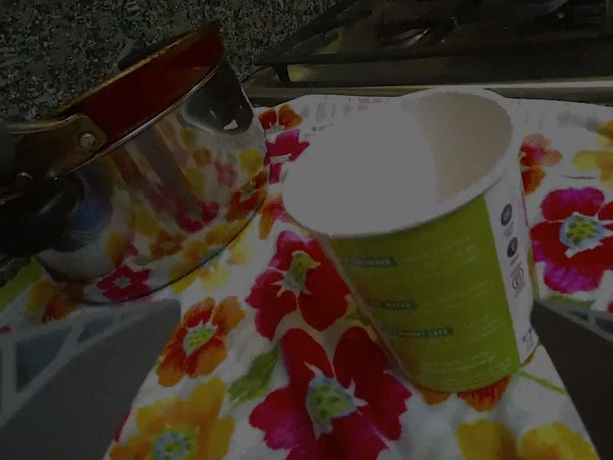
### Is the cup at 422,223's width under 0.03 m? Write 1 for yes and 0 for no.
0

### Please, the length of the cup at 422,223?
Approx. 0.114 m.

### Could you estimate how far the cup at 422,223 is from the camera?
Approx. 0.156 m.

